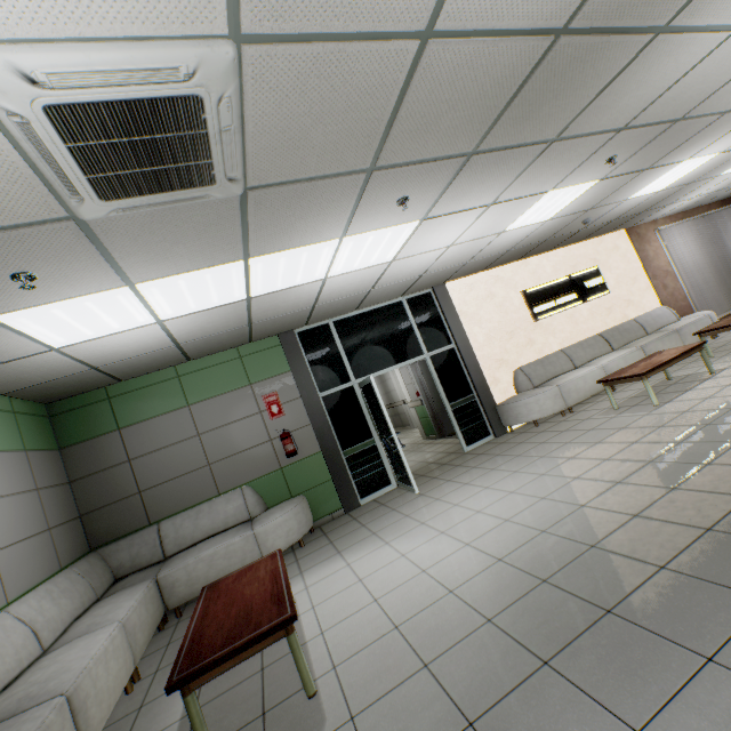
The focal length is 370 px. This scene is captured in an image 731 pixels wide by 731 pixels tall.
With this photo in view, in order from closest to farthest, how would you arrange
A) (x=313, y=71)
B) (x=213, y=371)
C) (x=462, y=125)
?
(x=313, y=71) → (x=462, y=125) → (x=213, y=371)

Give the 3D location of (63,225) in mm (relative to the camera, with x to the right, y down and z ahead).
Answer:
(-1831, -848, 2215)

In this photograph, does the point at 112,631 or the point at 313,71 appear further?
the point at 112,631

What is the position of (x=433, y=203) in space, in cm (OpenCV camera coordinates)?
(72, -172, 388)

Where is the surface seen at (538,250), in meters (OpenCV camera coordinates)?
(3.81, -2.53, 8.05)

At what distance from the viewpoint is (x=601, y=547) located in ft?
8.79

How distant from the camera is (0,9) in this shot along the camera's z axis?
1.22 metres

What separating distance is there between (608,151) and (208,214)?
14.9 ft

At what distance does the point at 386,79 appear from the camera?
209 cm

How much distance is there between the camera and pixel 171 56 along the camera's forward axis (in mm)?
1522

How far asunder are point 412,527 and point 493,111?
425 cm

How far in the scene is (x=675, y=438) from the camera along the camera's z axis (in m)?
4.02

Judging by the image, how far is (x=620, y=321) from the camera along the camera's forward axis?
8.85m

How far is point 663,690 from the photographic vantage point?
1581 millimetres

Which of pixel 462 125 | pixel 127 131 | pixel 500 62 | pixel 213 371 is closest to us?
pixel 127 131

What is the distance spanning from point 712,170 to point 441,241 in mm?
6391

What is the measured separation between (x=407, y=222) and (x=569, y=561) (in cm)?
349

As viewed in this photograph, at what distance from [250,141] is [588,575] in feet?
11.5

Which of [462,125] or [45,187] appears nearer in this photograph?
[45,187]

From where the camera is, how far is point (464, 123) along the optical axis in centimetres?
276

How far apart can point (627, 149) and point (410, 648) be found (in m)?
5.72

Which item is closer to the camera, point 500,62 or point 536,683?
point 536,683

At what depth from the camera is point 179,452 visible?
5.68 m
